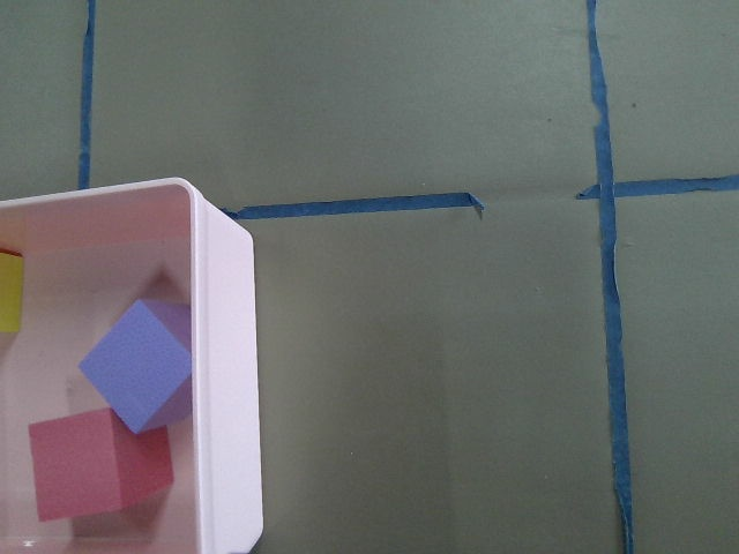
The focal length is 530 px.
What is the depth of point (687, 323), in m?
0.341
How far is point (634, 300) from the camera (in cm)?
34.8
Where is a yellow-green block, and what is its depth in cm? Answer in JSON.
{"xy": [12, 264], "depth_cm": 42.1}
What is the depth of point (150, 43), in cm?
43.7
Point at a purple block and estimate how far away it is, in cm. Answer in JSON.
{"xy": [140, 366], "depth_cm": 33.9}
